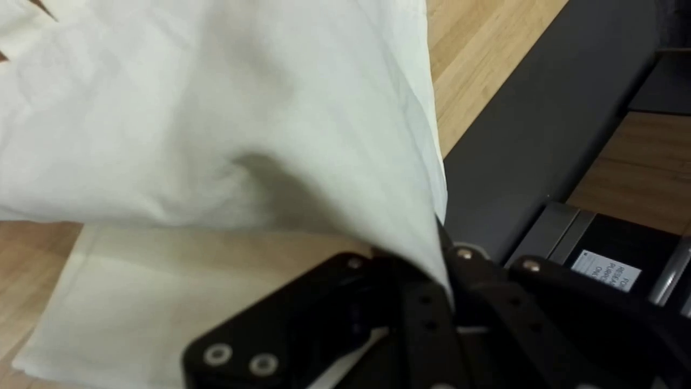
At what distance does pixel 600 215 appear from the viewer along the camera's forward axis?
2.163 metres

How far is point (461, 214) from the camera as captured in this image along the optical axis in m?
1.929

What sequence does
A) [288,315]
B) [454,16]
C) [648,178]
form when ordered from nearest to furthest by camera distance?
[288,315] < [454,16] < [648,178]

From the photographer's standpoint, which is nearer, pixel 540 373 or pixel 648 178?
pixel 540 373

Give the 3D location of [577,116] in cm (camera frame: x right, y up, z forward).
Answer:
(133.8, 44.7, 228.1)

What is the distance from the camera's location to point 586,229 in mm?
2159

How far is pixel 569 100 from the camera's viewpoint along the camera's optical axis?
2.183 m

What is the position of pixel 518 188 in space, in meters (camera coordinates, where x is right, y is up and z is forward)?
(0.934, 0.031, 2.139)

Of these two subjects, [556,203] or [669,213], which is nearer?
[669,213]

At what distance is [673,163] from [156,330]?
2672 millimetres

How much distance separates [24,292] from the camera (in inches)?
8.43

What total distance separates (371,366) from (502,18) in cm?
39.6

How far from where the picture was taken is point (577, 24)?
200.9 centimetres

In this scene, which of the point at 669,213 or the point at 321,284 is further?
the point at 669,213

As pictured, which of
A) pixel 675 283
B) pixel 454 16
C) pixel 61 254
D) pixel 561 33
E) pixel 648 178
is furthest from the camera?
pixel 648 178

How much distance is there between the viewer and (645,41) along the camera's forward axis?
8.194ft

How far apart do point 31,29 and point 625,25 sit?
288.9 cm

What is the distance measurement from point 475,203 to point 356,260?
6.419 ft

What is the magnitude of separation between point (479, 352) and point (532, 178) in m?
2.328

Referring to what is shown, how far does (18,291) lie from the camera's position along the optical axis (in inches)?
8.36

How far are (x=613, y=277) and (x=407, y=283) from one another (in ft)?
7.441

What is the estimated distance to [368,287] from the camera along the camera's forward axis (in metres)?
0.118

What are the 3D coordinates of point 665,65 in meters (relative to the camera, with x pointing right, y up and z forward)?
(2.096, 0.845, 2.597)
